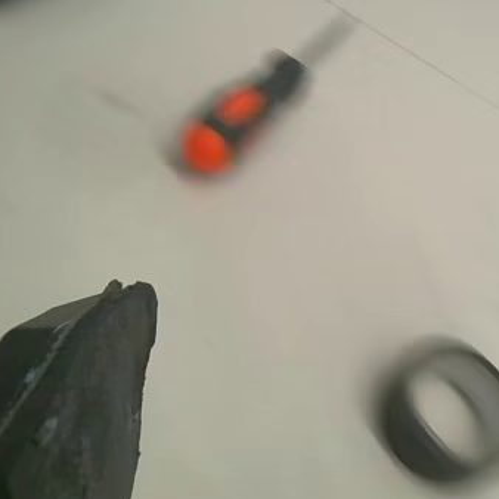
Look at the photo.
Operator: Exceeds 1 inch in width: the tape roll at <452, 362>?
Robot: yes
